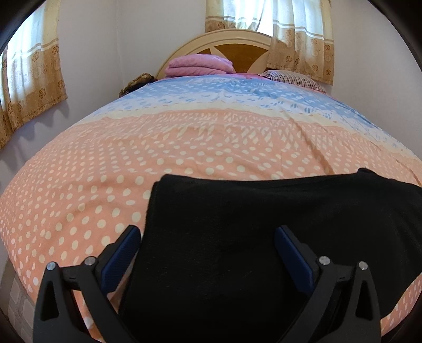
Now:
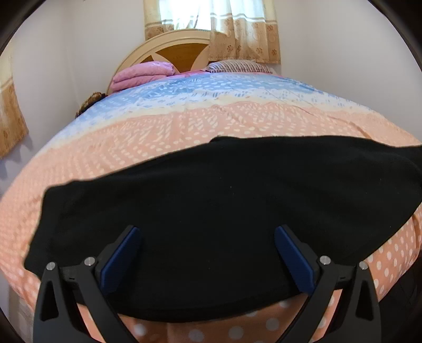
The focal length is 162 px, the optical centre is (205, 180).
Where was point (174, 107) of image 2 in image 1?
[274, 111]
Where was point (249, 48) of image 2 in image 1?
[306, 63]
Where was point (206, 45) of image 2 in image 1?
[266, 51]
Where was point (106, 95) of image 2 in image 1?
[157, 78]
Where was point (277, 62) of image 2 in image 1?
[329, 83]
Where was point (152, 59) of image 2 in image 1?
[210, 53]
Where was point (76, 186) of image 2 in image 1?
[241, 188]
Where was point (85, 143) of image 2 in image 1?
[171, 121]
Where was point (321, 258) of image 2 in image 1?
on the gripper
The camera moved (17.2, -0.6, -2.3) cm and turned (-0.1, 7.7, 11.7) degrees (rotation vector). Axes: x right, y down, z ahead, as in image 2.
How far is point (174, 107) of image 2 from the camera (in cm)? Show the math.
Match in image 1: (274, 111)
Lens distortion: too large to triangulate
Depth ≈ 40.5 cm
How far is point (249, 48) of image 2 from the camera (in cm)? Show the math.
Match in image 1: (306, 63)
Lens distortion: too large to triangulate
Depth ≈ 128.8 cm
